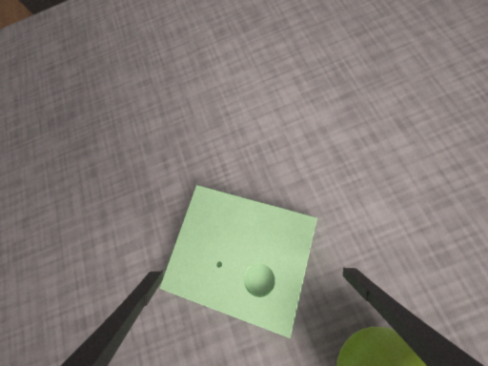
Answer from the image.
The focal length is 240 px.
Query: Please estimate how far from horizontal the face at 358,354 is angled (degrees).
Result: about 70°
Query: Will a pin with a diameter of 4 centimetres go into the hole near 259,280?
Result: nope
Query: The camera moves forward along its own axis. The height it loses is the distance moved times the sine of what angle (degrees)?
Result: about 73°
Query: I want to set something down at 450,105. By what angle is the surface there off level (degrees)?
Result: about 0°
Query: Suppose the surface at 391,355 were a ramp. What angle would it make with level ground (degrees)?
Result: about 50°
